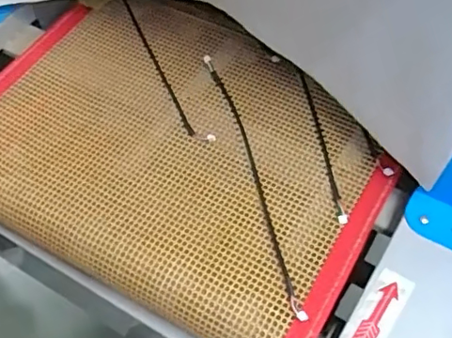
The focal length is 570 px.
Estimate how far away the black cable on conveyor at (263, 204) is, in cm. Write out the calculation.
Opposite edges: (209, 55), (303, 322)
True size ≈ 24.5 cm
Size in pixels = √((303 − 209)² + (322 − 55)²) = 283 px
Depth = focal length × true size ÷ size in pixels = 570 × 24.5 ÷ 283 = 49.3 cm
